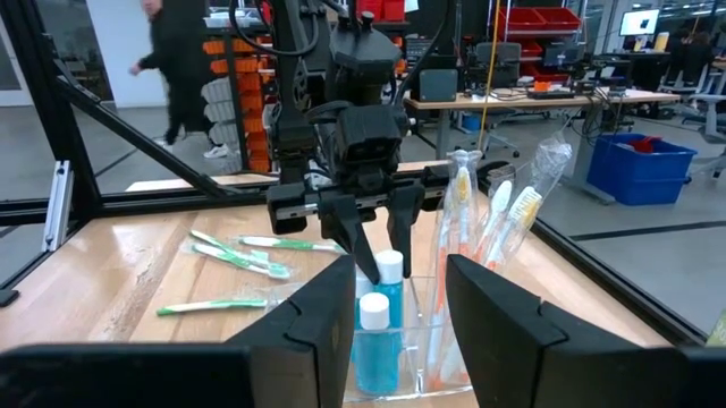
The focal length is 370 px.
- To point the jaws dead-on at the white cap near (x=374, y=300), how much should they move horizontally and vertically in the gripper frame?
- left: 0.4cm; down: 11.2cm
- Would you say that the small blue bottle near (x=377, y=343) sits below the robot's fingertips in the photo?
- yes
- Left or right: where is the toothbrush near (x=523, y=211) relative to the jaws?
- right
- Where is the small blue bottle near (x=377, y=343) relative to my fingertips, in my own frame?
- left: 0.2cm; down: 14.5cm; forward: 13.3cm
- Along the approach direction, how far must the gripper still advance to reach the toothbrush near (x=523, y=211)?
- 17.4cm
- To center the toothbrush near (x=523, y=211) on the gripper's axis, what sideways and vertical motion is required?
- right: 11.3cm; down: 5.0cm
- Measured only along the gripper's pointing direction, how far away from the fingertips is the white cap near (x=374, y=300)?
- 14.3cm
